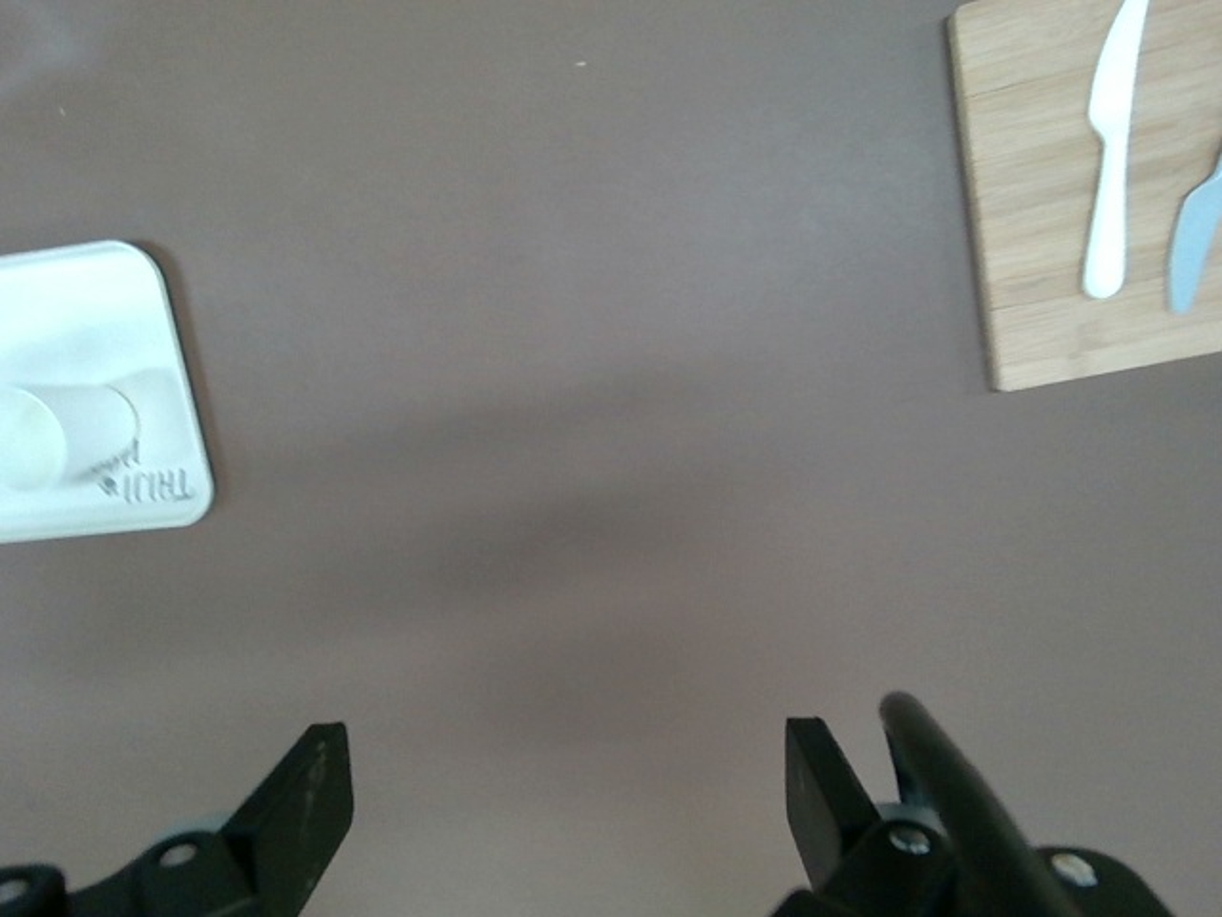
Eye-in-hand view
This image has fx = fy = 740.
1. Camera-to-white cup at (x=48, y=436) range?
50.3 cm
